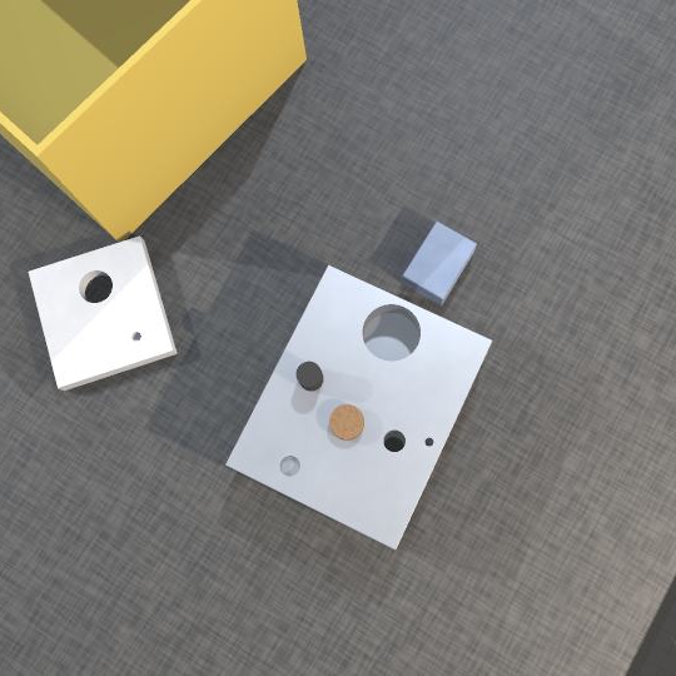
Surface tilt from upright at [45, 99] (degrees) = 90°
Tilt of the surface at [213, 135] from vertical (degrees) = 0°
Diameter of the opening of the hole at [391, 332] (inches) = 2 inches
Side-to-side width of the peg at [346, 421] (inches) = 1 inch
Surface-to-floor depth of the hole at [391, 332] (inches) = 1 inch
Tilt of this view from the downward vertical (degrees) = 13°
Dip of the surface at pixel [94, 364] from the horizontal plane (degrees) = 0°
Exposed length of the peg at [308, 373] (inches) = 1 inch
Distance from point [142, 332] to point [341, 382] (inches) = 7 inches
